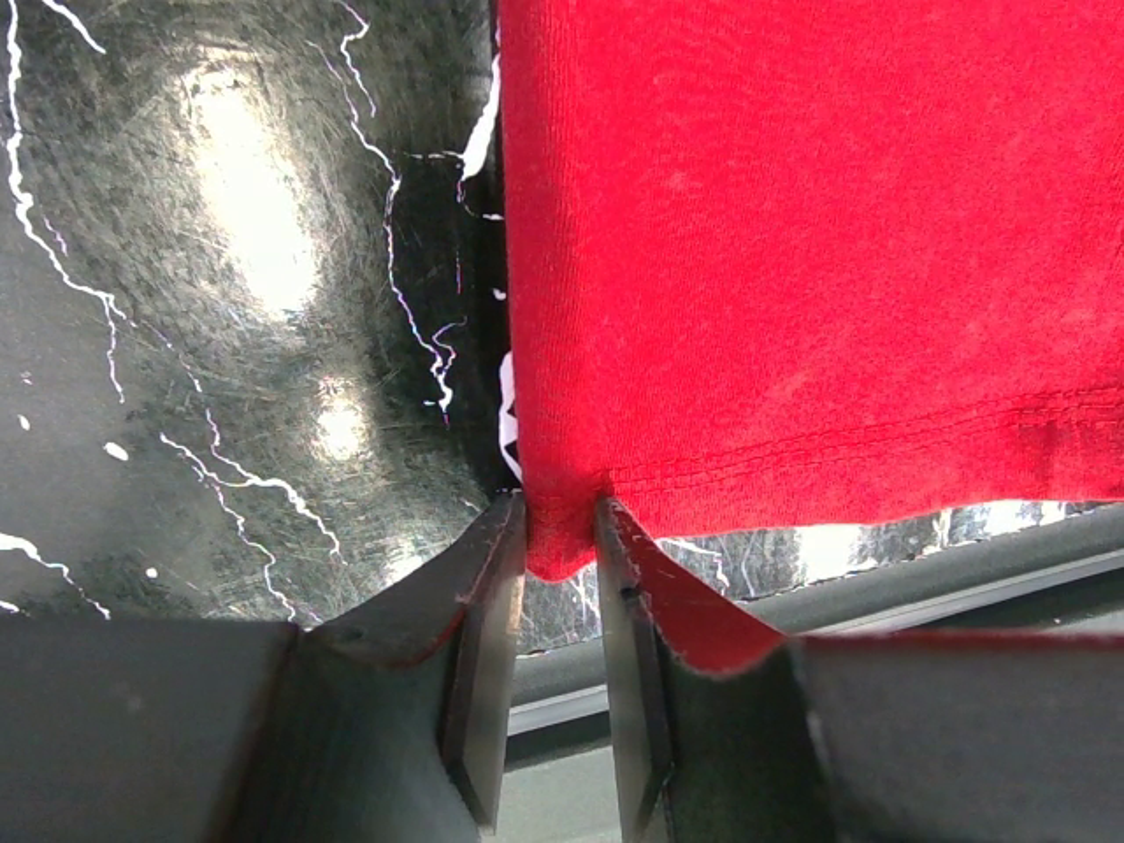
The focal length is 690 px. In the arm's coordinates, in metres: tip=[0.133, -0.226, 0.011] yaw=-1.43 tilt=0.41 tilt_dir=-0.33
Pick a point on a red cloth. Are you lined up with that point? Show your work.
Red cloth: pixel (817, 232)
Spot straight below the gripper: (555, 516)
Gap right in the image ~ 0.049 m
Gap up in the image ~ 0.061 m
Image right, in the arm's axes = (cos(yaw), sin(yaw)) = (cos(-1.43), sin(-1.43)) = (0.140, -0.990)
Image up, in the arm's axes = (-sin(yaw), cos(yaw)) = (0.990, 0.140)
Move = gap right * image right + gap up * image up = 0.049 * (0.140, -0.990) + 0.061 * (0.990, 0.140) = (0.067, -0.040) m
Target = tip + move = (0.133, -0.226) + (0.067, -0.040) = (0.200, -0.266) m
Length of the move = sqrt(0.067**2 + (-0.040)**2) = 0.078 m
Lined up (within 0.02 m)? 0.078 >= 0.02, so no
